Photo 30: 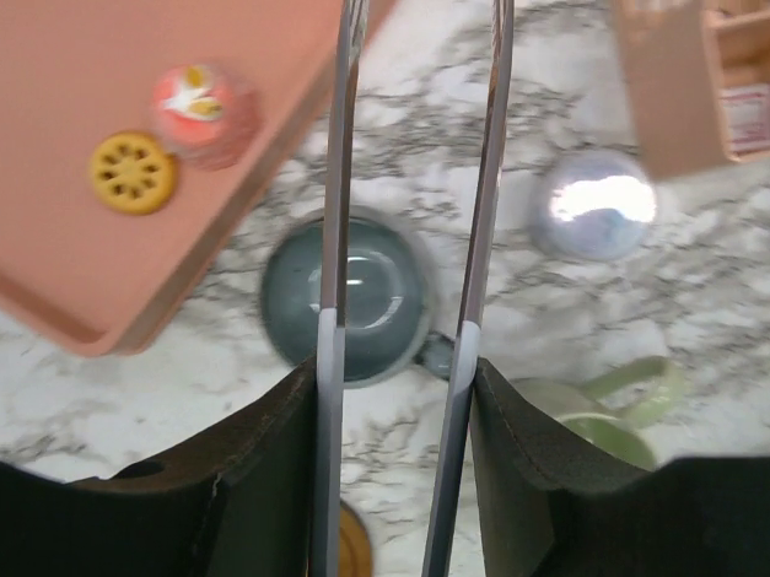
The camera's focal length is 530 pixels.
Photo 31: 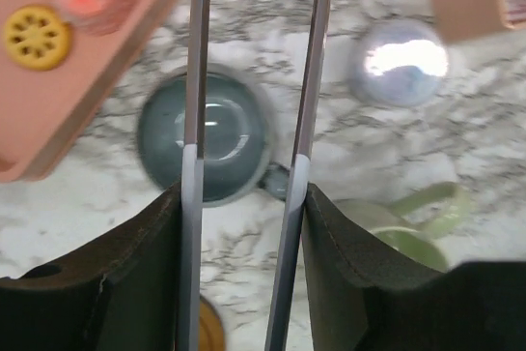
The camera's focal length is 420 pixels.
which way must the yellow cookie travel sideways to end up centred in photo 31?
right

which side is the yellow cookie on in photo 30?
left

